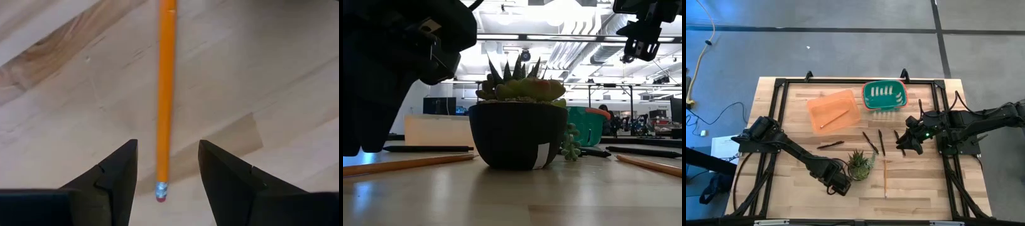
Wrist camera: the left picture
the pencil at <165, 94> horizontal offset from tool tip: 0.4 centimetres to the left
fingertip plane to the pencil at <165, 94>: 1.3 centimetres
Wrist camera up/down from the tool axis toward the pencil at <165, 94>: up
